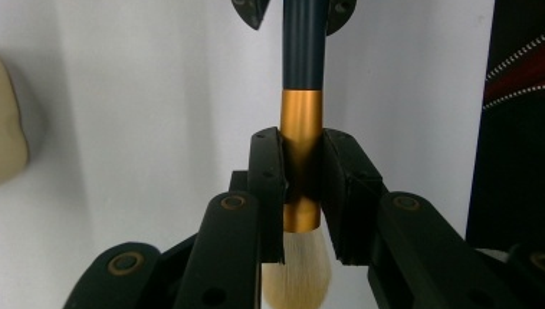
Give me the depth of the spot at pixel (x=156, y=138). 194 mm
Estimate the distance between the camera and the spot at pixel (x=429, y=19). 175 mm
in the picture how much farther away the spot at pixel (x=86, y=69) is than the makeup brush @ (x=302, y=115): 100 mm
